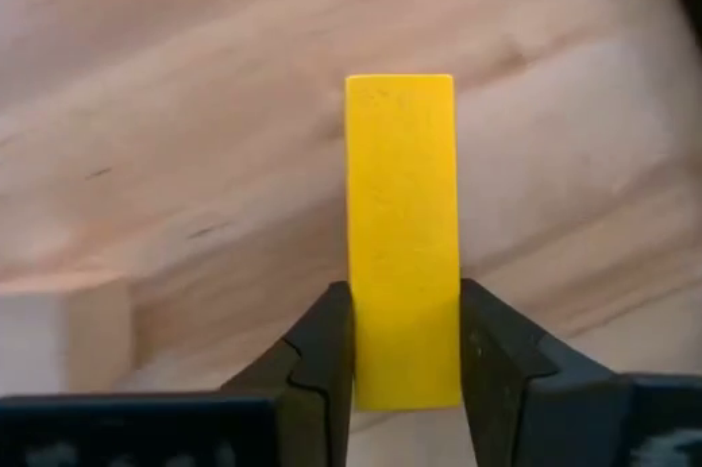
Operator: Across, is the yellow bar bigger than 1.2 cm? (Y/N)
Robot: Y
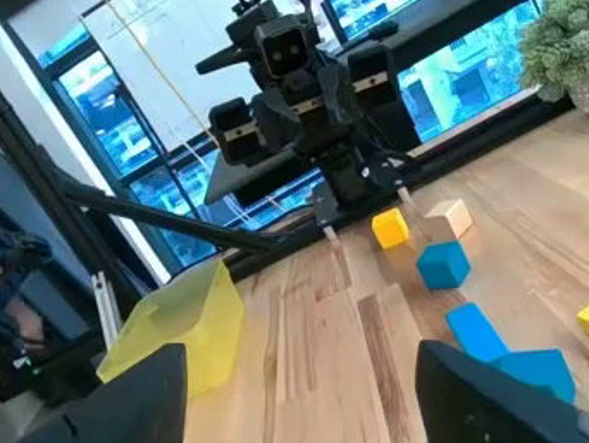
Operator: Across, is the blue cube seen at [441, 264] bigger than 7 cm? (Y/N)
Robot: N
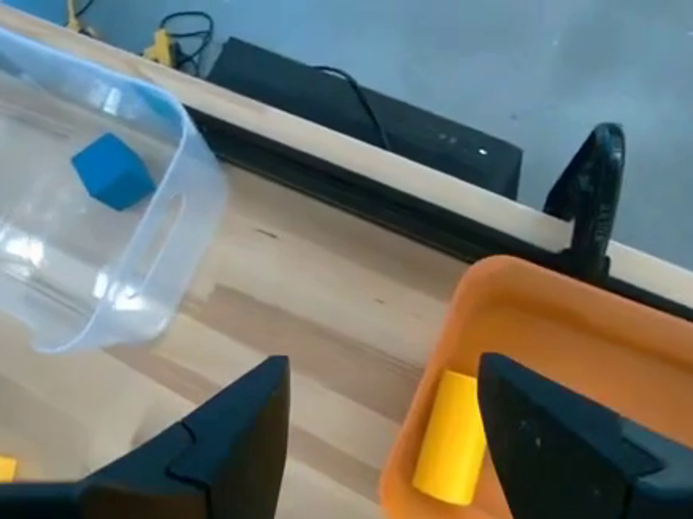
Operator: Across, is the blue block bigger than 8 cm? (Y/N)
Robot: N
